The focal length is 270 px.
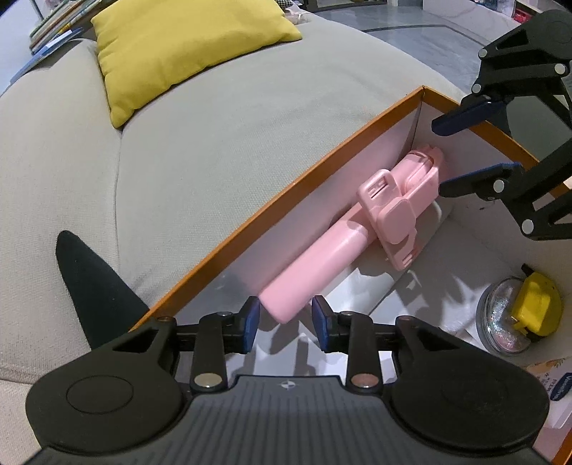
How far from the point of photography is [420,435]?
0.039 metres

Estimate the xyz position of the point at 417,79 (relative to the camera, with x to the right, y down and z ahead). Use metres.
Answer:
(0.218, -0.270, 0.351)

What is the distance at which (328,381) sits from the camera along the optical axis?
6.2 centimetres

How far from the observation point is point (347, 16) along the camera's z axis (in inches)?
63.04

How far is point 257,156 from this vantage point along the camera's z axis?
0.315m

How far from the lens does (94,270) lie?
0.221m

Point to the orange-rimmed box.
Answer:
(288,191)

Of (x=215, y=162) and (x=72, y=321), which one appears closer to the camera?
(x=72, y=321)

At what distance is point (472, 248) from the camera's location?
0.209 m

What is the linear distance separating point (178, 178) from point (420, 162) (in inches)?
11.35

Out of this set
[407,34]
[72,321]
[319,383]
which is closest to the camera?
[319,383]

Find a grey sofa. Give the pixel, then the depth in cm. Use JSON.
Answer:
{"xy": [214, 125], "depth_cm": 36.4}

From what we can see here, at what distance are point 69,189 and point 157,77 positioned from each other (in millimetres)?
304

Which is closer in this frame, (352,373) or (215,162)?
(352,373)

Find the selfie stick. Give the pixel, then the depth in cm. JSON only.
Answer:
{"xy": [352, 234], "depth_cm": 17.9}

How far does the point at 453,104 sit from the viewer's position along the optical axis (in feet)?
0.479

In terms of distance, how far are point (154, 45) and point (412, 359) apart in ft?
2.111

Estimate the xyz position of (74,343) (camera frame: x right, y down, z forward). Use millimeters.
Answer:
(-208, 100, 188)

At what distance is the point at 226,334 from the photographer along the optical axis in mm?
95

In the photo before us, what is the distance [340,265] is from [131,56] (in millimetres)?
609
